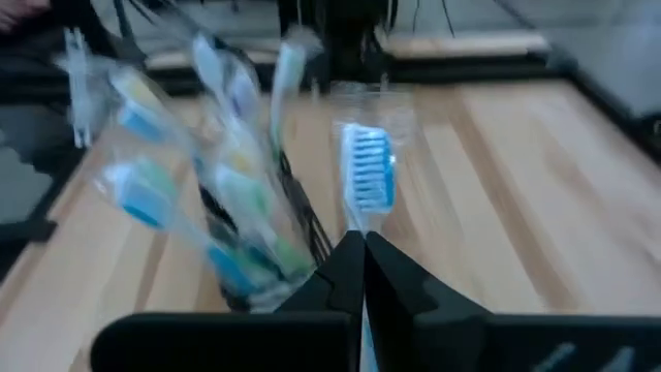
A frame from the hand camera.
> How far is the point at (470,182) from the blue toothbrush near (369,176)?
29.1 cm.
> How far is the point at (499,51) from the point at (54,259)?
69.1 cm.
> How far is the point at (56,62) from the point at (438,146)?
60.2 cm.
> How far is the point at (354,190) from the point at (160,162)?
35.9 cm.
> In terms of distance from the camera, by what margin does the point at (470,182) exceed the blue toothbrush near (369,176)?
25.1 cm.
